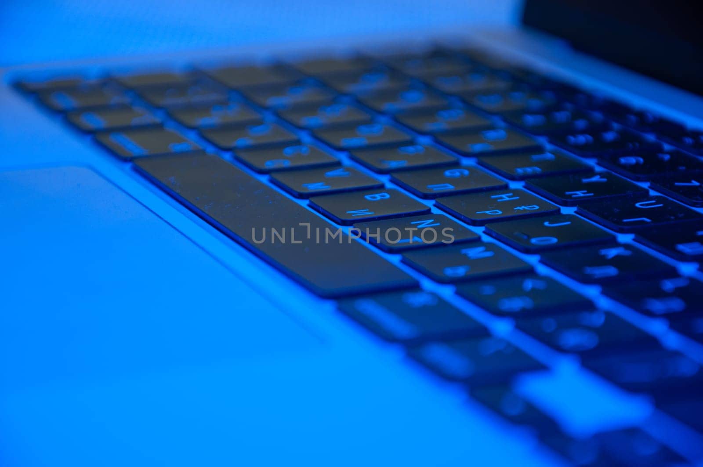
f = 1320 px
What's the distance between the surface at column 332, row 131 and the black key at column 270, row 215? A rough figure will do.
Answer: 5 centimeters.
Which one is less deep in the scene, the surface at column 332, row 131 or the surface at column 331, row 247?
Answer: The surface at column 331, row 247.
Estimate how far from the lens the black key at column 270, row 215 is. A rough figure will do.
Answer: 25 centimeters.
